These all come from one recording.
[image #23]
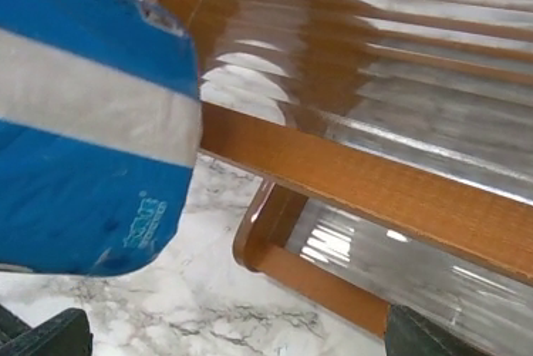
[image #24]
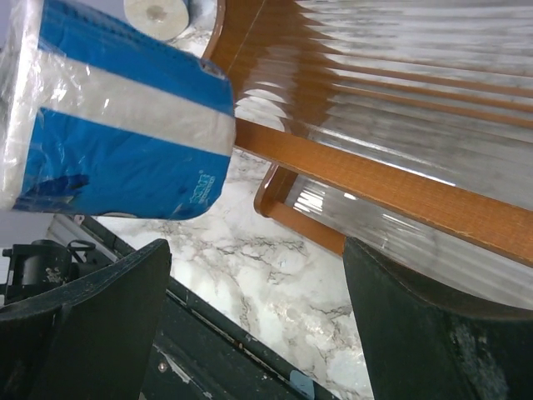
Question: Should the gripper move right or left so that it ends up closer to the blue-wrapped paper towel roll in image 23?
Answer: left

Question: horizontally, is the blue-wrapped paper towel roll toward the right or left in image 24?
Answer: left

